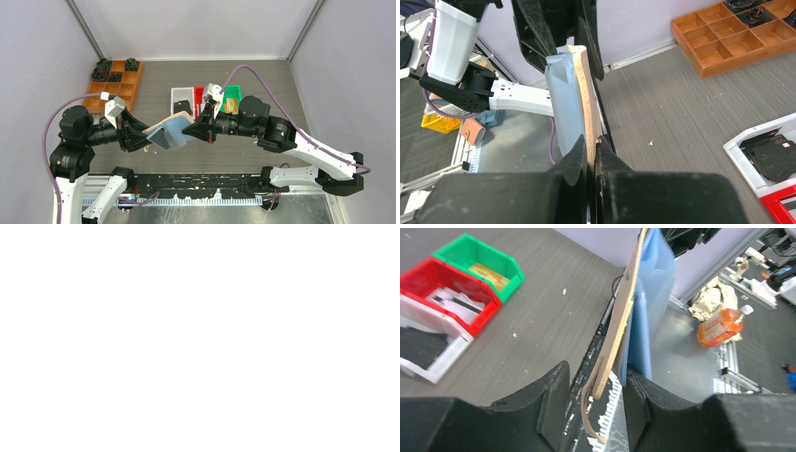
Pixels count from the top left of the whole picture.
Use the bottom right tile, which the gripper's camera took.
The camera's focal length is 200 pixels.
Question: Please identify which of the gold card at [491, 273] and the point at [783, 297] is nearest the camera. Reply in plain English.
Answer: Depth-wise, of the gold card at [491, 273] and the point at [783, 297], the nearer is the gold card at [491, 273].

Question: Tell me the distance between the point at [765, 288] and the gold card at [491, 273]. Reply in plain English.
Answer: The distance separating the point at [765, 288] and the gold card at [491, 273] is roughly 55.3 in.

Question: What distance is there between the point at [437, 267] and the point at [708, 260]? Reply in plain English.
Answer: Between the point at [437, 267] and the point at [708, 260], the distance is 33.4 in.

